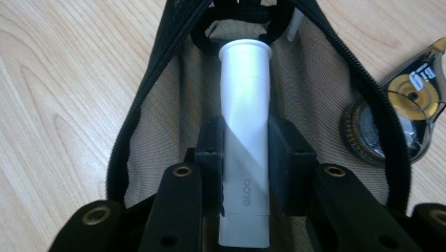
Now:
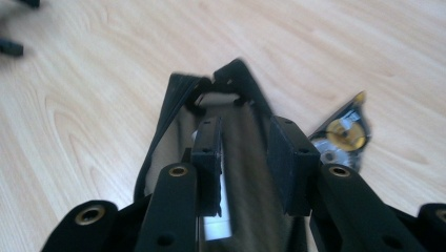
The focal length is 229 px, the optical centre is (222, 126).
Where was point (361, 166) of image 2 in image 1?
[423, 140]
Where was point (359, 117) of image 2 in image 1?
[434, 74]
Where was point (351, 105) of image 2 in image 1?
[425, 57]
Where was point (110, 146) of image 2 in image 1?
[82, 87]
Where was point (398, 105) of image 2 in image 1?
out of view
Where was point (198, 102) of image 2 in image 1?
[209, 32]
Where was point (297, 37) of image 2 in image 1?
out of view
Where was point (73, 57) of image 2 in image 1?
out of view
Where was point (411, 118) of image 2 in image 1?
out of view
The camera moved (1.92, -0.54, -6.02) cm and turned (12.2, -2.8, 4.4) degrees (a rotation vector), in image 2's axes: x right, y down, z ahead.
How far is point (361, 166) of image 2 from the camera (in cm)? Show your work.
Match in image 1: (423, 140)
Lens distortion: small
With the camera's turn undone = (423, 140) rotated by (-12.2, 2.8, -4.4) degrees = (453, 175)
Disparity in x = 453 - 361 = 92 px
Pixels from centre = 453 - 222 = 231 px
Depth = (focal length · move right - pixels from centre · move ahead) / disparity = (229 · 1.92 - 231 · (-6.02)) / 92 = (439.68 - (-1390.62)) / 92 = 1830.3 / 92 = 19.9 cm
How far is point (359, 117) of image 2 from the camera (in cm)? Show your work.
Match in image 1: (434, 74)
Lens distortion: small
With the camera's turn undone = (434, 74) rotated by (-12.2, 2.8, -4.4) degrees = (445, 106)
Disparity in x = 445 - 359 = 86 px
Pixels from centre = 445 - 222 = 223 px
Depth = (focal length · move right - pixels from centre · move ahead) / disparity = (229 · 1.92 - 223 · (-6.02)) / 86 = (439.68 - (-1342.46)) / 86 = 1782.14 / 86 = 20.7 cm
